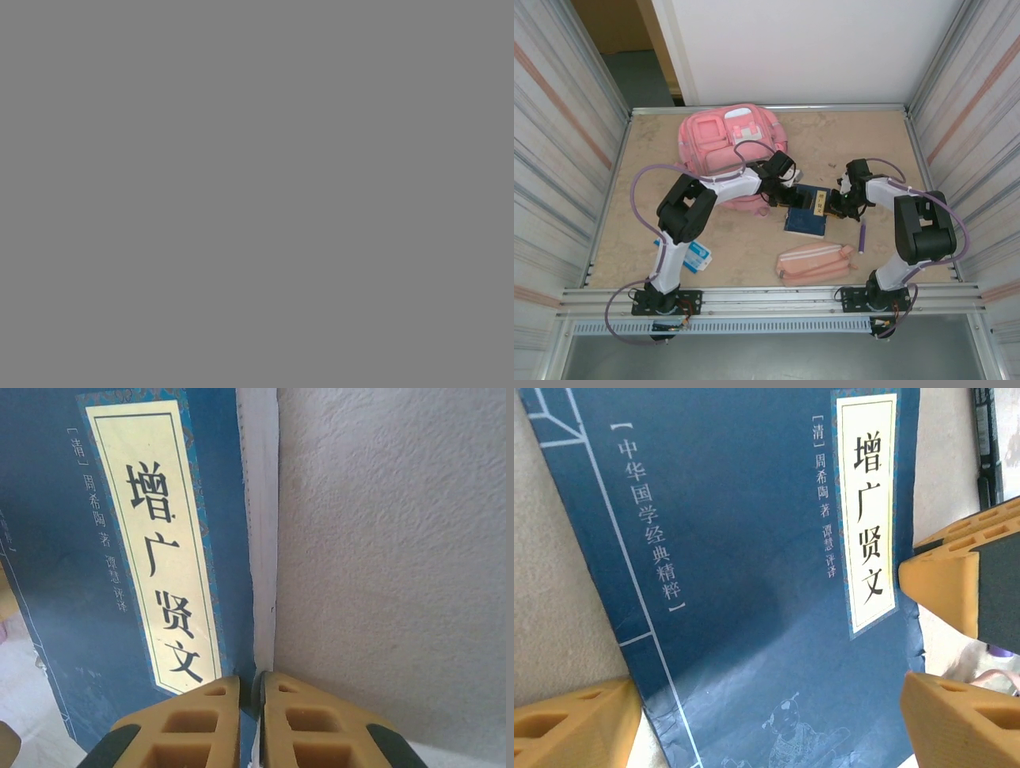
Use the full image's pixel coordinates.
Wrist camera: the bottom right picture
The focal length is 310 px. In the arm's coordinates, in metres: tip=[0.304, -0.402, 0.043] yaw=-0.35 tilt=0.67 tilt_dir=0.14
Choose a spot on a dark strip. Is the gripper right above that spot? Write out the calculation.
Dark strip: at (984, 443)
Going straight down, the gripper lands at: (742, 671)
Gap right in the picture ≈ 0.166 m
Gap up in the picture ≈ 0.098 m
Picture right, in the arm's axes = (cos(yaw), sin(yaw)) = (cos(-0.35), sin(-0.35)) = (0.939, -0.343)
Picture up, in the arm's axes = (-sin(yaw), cos(yaw)) = (0.343, 0.939)
Move = gap right × picture right + gap up × picture up = 0.166 × (0.939, -0.343) + 0.098 × (0.343, 0.939) = (0.189, 0.035) m
Goal = tip + move = (0.304, -0.402) + (0.189, 0.035) = (0.493, -0.367) m
Distance to move = √(0.189² + 0.035²) = 0.192 m
Lined up (within 0.02 m)? 0.192 ≥ 0.02, so no
